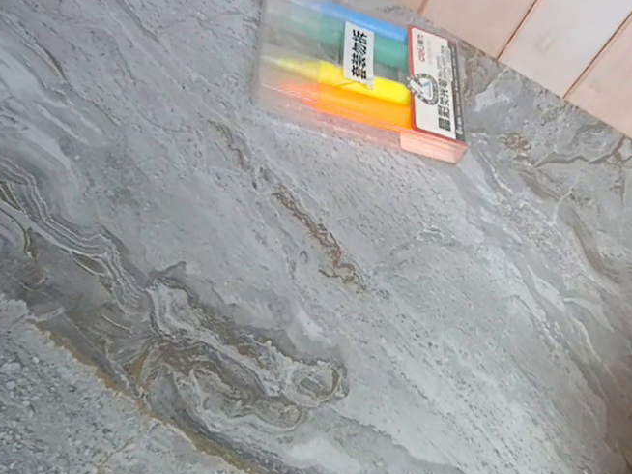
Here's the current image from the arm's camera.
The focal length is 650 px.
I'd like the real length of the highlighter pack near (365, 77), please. 5.2 in.
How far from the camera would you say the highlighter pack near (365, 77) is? 15.8 in.
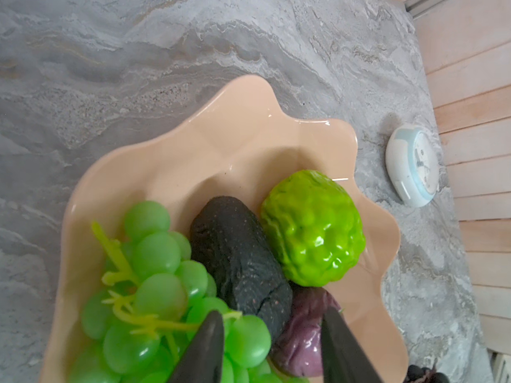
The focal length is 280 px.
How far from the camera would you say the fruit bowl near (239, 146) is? 6.9 in.
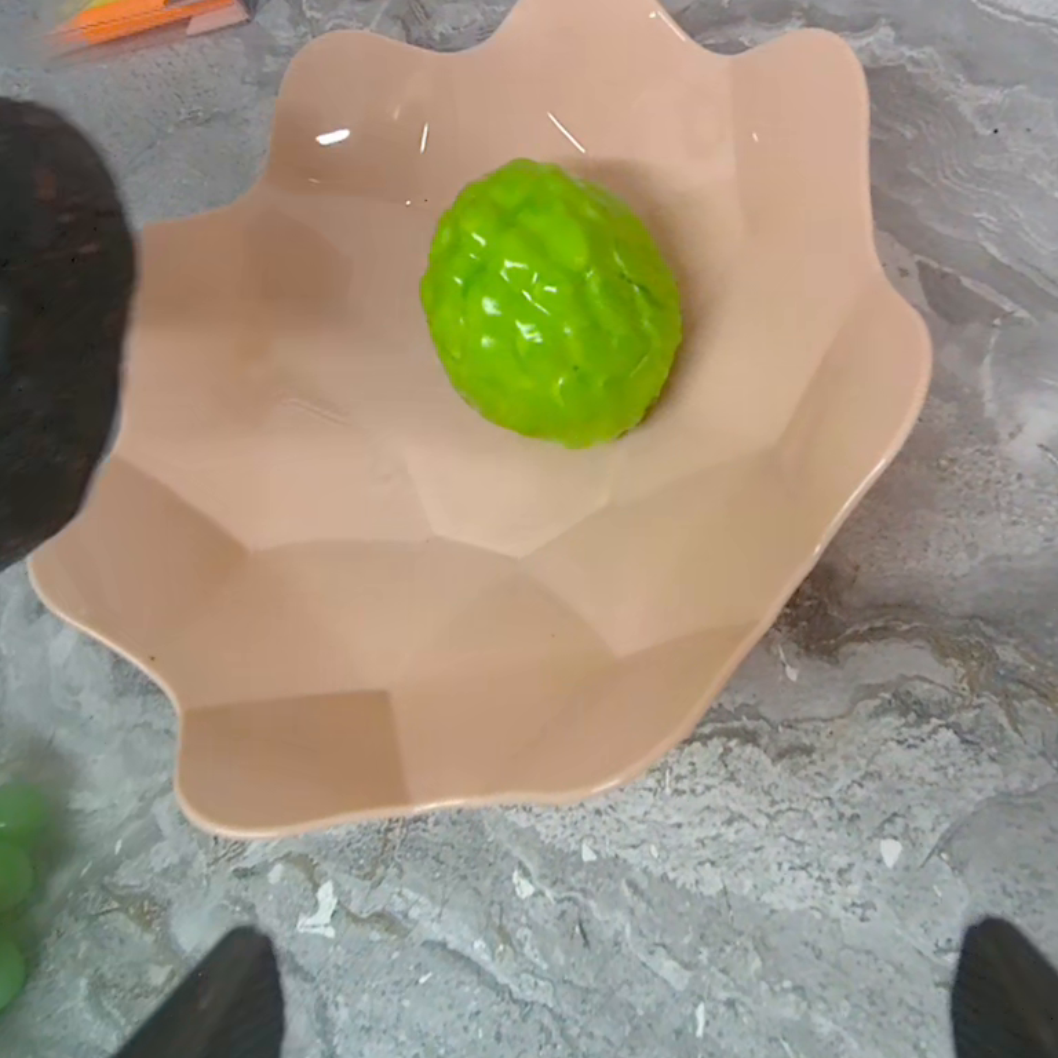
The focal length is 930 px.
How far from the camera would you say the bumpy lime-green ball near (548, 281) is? 9.5 in.
